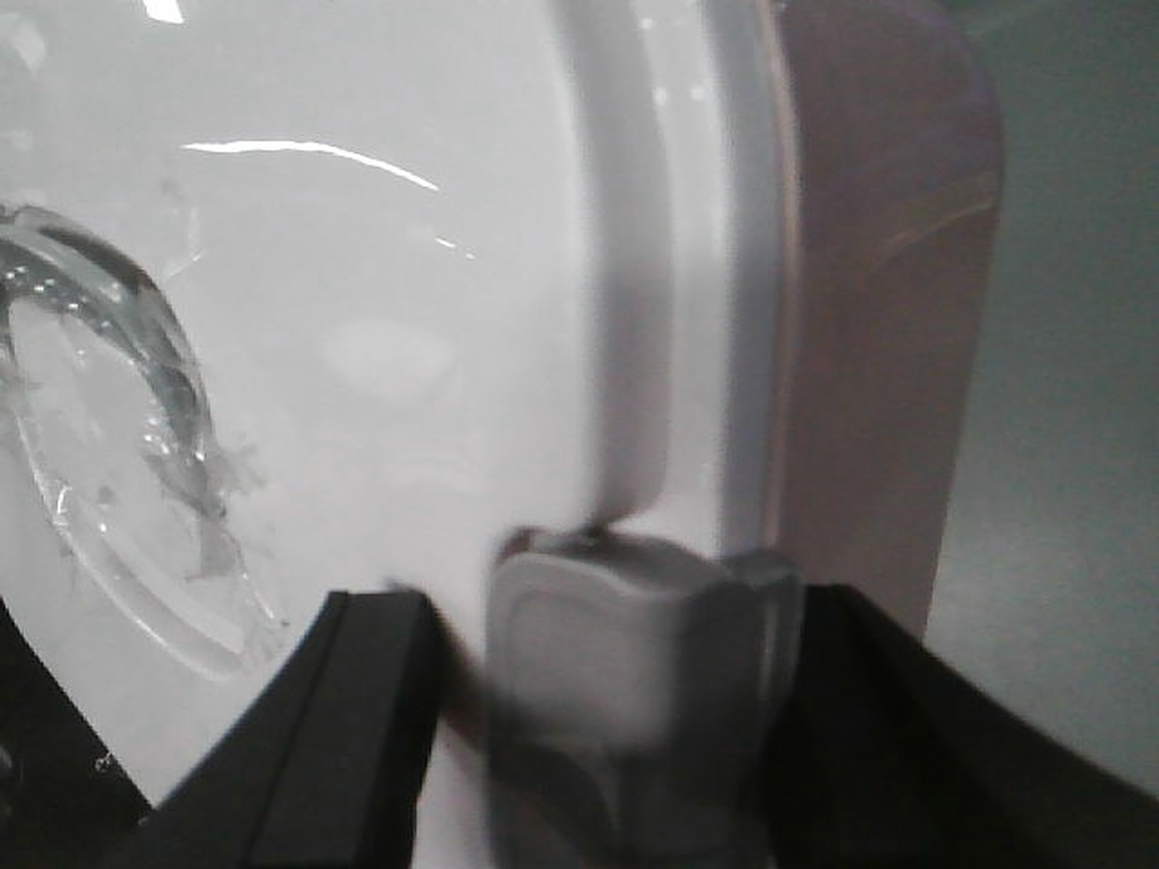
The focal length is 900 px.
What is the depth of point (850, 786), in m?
0.08
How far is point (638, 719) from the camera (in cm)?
8.2
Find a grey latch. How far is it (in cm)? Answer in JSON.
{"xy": [641, 656], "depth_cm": 8.0}
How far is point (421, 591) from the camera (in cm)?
10.5
